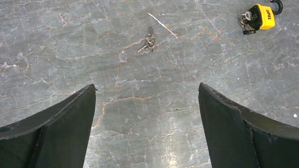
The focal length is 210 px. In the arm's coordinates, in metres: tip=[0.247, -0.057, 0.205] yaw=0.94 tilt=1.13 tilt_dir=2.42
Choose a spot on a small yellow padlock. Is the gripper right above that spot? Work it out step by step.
Small yellow padlock: at (262, 16)
Spot straight below the gripper: (125, 104)
Gap right in the picture ≈ 0.251 m
Gap up in the picture ≈ 0.162 m
Picture right, in the arm's axes = (cos(yaw), sin(yaw)) = (cos(0.94), sin(0.94)) = (0.590, 0.808)
Picture up, in the arm's axes = (-sin(yaw), cos(yaw)) = (-0.808, 0.590)
Move = gap right · picture right + gap up · picture up = 0.251 · (0.590, 0.808) + 0.162 · (-0.808, 0.590) = (0.017, 0.298) m
New position = tip + move = (0.247, -0.057) + (0.017, 0.298) = (0.264, 0.241) m
Distance to move = √(0.017² + 0.298²) = 0.298 m
Lined up (within 0.02 m)? 0.298 ≥ 0.02, so no
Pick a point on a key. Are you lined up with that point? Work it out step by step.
Key: at (150, 40)
Spot straight below the gripper: (125, 104)
Gap right in the picture ≈ 0.039 m
Gap up in the picture ≈ 0.110 m
Picture right, in the arm's axes = (cos(yaw), sin(yaw)) = (cos(0.94), sin(0.94)) = (0.590, 0.808)
Picture up, in the arm's axes = (-sin(yaw), cos(yaw)) = (-0.808, 0.590)
Move = gap right · picture right + gap up · picture up = 0.039 · (0.590, 0.808) + 0.110 · (-0.808, 0.590) = (-0.066, 0.096) m
New position = tip + move = (0.247, -0.057) + (-0.066, 0.096) = (0.181, 0.039) m
Distance to move = √((-0.066)² + 0.096²) = 0.116 m
Lined up (within 0.02 m)? 0.116 ≥ 0.02, so no
